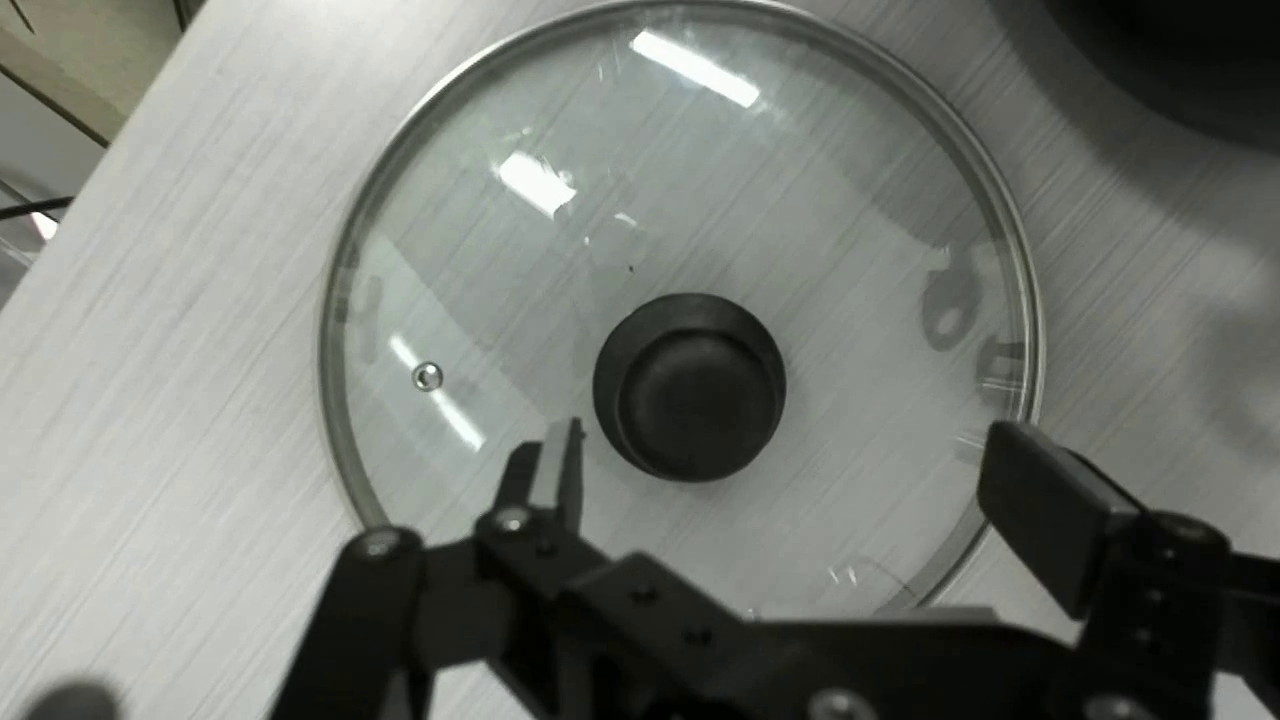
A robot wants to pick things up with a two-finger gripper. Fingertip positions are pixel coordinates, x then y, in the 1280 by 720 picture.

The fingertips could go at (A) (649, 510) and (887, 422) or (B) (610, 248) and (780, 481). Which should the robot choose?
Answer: B

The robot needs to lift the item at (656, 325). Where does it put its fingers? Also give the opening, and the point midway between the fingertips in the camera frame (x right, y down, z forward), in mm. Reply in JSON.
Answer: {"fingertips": [[566, 424], [806, 325]], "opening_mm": 79, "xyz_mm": [13, 4, 225]}

